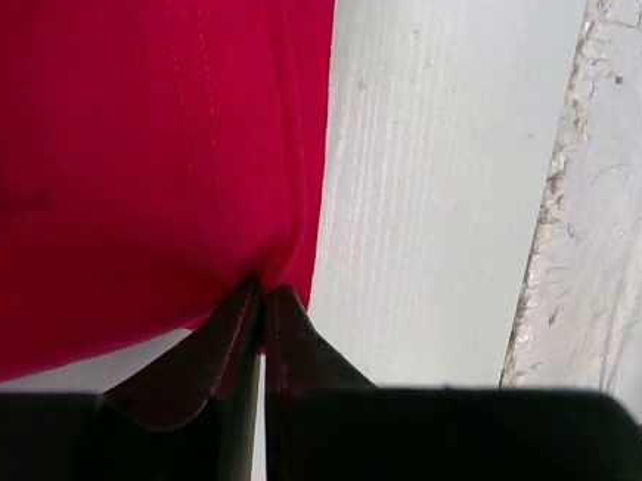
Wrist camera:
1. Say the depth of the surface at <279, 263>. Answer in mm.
162 millimetres
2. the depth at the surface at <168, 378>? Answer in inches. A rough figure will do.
3 inches
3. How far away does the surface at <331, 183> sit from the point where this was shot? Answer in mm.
172 millimetres
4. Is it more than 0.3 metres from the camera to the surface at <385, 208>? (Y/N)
N
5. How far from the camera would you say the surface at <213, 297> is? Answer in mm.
158 millimetres
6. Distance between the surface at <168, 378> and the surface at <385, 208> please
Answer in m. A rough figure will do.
0.12 metres
